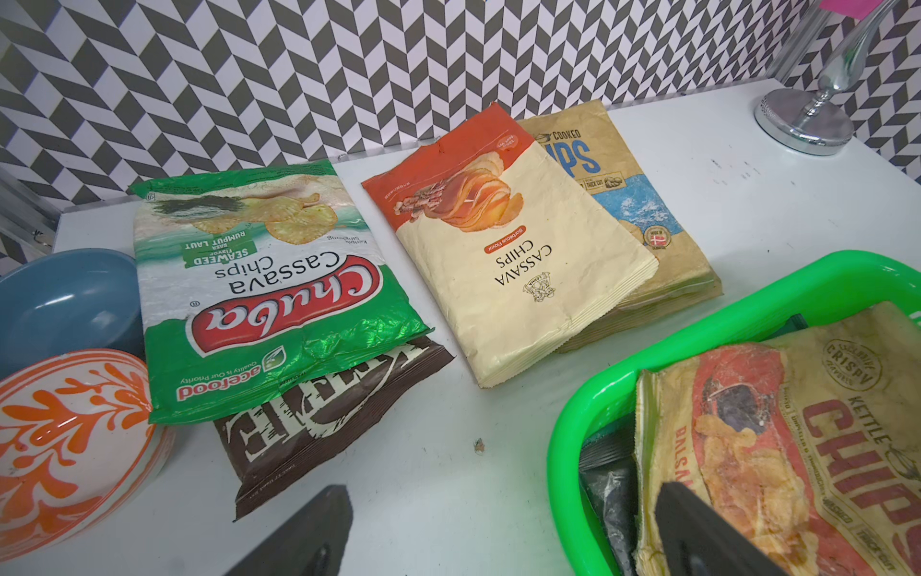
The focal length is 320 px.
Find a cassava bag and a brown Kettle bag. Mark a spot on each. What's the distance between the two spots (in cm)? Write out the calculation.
Cassava bag: pixel (509, 270), depth ≈ 32.4 cm
Brown Kettle bag: pixel (320, 423), depth ≈ 24.3 cm
Offset in the image plane ≈ 18.9 cm
Depth offset = 32.4 − 24.3 = 8.1 cm
Distance = √(offset in the image plane² + depth offset²) = √(18.9² + 8.1²) = 20.6 cm
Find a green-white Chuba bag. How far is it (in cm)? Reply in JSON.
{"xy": [270, 294], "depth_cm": 27.4}
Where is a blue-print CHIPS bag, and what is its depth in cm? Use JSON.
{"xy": [643, 210], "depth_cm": 37.7}
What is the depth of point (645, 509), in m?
0.19
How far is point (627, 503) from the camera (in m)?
0.22
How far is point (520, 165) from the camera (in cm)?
37.5
